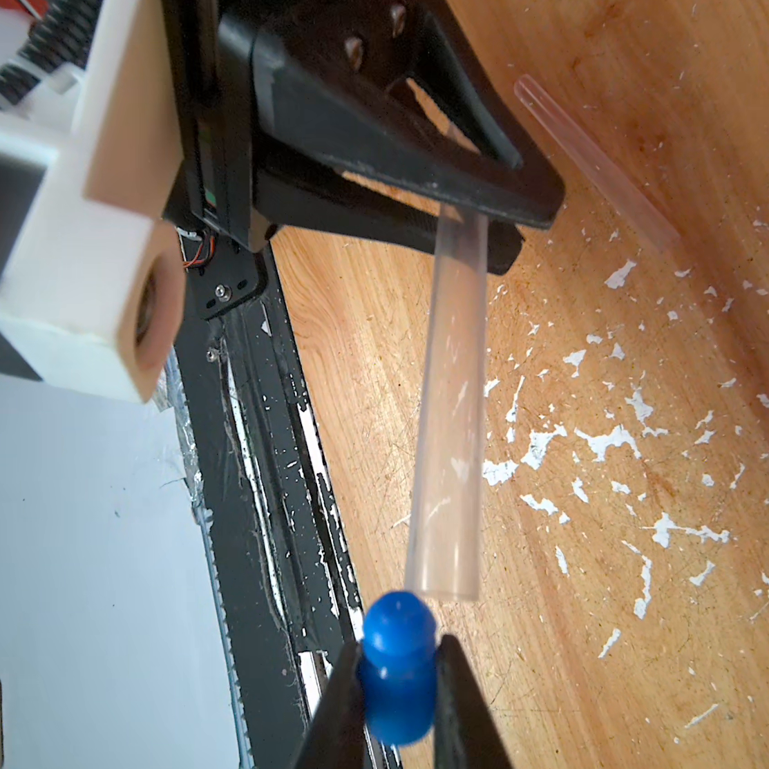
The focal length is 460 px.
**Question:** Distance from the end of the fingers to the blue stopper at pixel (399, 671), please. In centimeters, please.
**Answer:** 1.4 cm.

